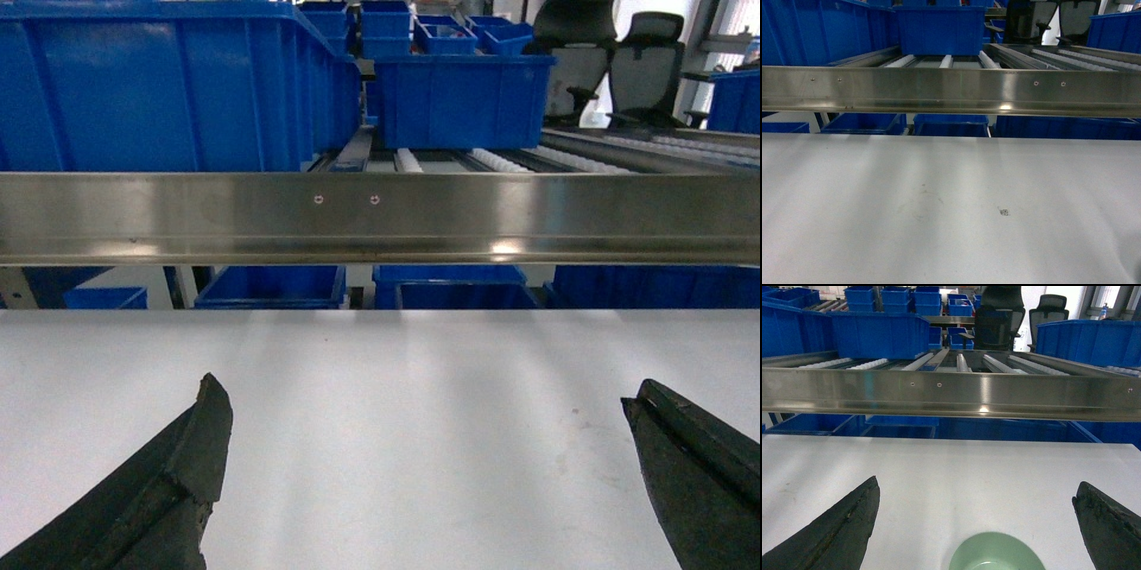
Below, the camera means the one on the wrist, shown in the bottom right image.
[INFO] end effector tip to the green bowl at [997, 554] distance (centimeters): 28.6
